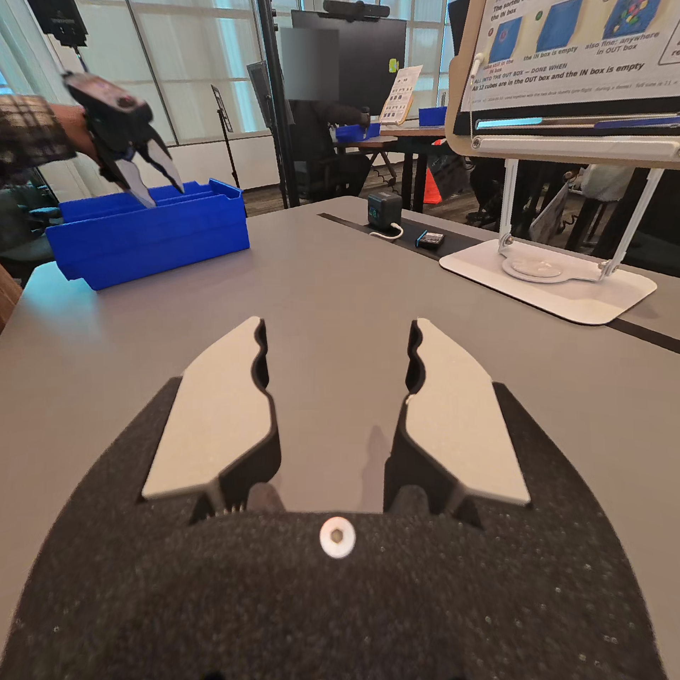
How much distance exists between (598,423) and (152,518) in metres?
0.282

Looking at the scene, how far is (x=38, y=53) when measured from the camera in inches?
115.81

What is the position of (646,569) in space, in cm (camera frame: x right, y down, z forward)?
(15.8, 11.9, 14.7)

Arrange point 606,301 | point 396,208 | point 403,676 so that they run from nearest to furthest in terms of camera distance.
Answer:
point 403,676 < point 606,301 < point 396,208

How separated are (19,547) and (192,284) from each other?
0.352 meters

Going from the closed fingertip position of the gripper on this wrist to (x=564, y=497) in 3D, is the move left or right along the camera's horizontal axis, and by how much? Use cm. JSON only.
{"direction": "right", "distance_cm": 4.7}

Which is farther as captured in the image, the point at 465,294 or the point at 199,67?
the point at 199,67

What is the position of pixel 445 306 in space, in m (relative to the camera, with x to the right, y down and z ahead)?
(0.130, -0.042, 0.353)

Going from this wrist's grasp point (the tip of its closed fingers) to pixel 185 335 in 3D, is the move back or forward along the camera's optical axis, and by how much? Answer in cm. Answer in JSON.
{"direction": "forward", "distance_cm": 19.9}

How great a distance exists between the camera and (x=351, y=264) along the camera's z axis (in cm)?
47.2

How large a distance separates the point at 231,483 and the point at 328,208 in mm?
797

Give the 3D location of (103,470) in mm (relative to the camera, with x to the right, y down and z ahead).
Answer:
(-52, 29, 62)

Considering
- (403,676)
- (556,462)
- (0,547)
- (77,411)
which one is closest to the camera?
(403,676)

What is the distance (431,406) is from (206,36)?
5.749 metres

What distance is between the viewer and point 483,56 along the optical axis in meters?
0.332

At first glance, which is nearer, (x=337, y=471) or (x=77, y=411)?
(x=337, y=471)

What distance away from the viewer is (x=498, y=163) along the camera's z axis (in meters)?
2.055

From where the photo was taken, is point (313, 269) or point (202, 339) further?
point (313, 269)

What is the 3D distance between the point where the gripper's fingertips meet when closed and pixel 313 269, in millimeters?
340

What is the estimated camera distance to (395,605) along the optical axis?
1.65 inches

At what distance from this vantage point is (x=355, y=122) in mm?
2216

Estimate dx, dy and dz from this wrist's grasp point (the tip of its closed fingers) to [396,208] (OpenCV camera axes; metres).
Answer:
(0.113, -0.255, 0.428)

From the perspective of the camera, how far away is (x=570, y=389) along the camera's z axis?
0.791 ft

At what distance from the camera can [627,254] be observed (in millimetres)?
897

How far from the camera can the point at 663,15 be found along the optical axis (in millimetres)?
222

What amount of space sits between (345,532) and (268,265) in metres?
0.486

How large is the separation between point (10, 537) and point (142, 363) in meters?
0.161
